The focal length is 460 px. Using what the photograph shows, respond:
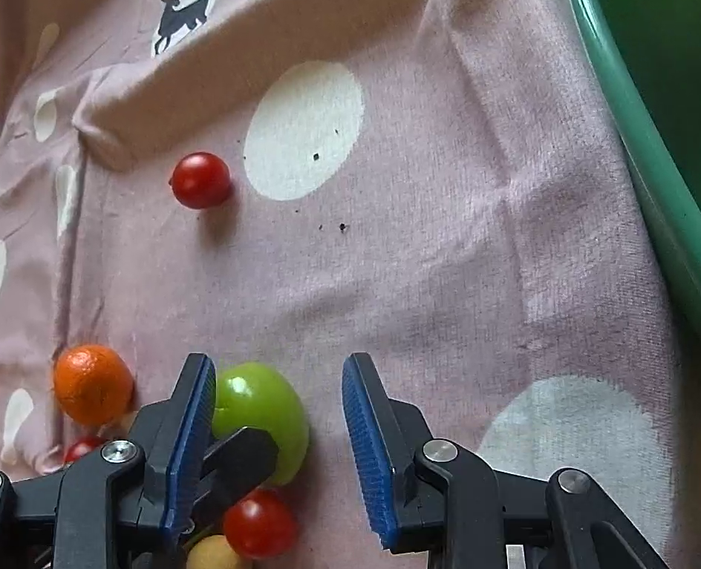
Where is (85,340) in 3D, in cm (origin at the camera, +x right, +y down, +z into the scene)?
(-15.1, 3.5, 23.1)

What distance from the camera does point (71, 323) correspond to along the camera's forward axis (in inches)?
9.05

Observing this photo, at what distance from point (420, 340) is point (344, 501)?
0.064 meters

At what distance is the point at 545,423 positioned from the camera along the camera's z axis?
11.1 cm

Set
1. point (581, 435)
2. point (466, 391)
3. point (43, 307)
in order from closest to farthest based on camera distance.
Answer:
point (581, 435), point (466, 391), point (43, 307)

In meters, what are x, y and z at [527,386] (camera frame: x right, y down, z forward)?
(0.050, 0.029, 0.119)

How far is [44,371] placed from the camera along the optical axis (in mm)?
276

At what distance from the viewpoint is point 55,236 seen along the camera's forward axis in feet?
0.955

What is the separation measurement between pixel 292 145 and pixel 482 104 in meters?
0.094

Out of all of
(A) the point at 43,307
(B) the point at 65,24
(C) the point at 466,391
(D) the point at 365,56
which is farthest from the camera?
(B) the point at 65,24

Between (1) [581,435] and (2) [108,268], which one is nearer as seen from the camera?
(1) [581,435]

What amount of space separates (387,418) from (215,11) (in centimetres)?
27.5

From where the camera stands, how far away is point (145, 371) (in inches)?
8.65

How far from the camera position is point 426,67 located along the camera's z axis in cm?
16.6

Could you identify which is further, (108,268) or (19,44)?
(19,44)

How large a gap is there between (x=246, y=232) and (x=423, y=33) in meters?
0.117

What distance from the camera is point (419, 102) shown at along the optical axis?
0.554ft

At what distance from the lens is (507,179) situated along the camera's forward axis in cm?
13.3

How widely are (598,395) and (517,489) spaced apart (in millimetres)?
37

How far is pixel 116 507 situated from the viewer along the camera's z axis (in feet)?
0.212

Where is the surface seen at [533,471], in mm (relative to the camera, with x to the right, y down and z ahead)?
(52, 52, 112)

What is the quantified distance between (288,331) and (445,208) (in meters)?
0.078

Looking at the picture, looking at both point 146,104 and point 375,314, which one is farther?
point 146,104
